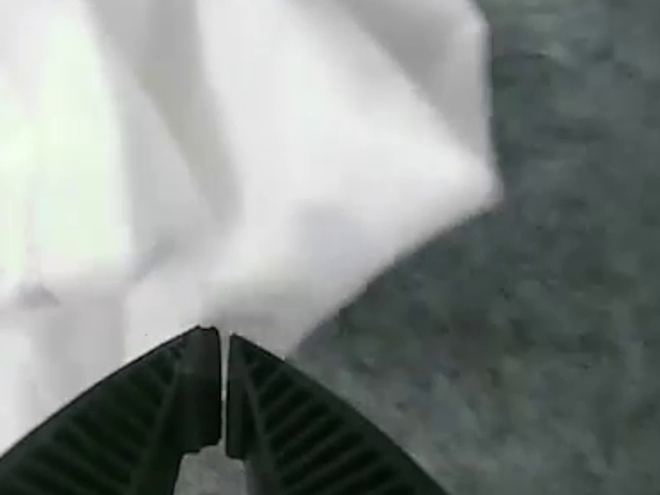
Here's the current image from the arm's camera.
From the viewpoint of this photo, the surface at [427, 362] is 16.5cm away.
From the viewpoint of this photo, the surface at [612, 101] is 14.9cm away.
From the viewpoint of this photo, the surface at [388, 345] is 16.3cm away.
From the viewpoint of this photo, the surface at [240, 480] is 17.0cm away.
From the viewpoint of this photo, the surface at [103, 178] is 13.3cm away.
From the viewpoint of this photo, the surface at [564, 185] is 15.4cm away.
